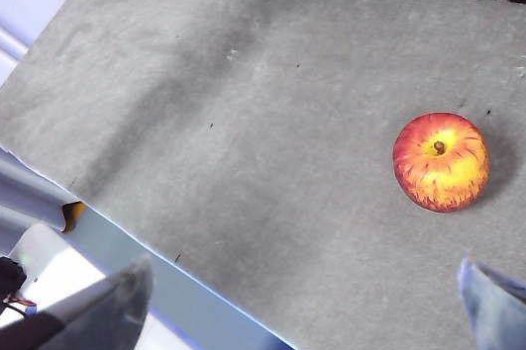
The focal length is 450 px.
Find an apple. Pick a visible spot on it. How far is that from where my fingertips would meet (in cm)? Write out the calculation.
Where the fingertips would meet: at (309, 271), depth ≈ 13.4 cm
Apple: at (442, 160), depth ≈ 31.8 cm
Forward = object depth − fingertip depth = 31.8 − 13.4 = 18.4 cm
Right of the fingertips ≈ 9.4 cm
Down from the fingertips ≈ -4.4 cm
Total distance = √(forward² + right² + down²) = √(18.4² + 9.4² + (-4.4)²) = 21.1 cm
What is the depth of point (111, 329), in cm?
10.6
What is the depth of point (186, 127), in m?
0.536
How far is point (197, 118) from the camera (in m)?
0.535
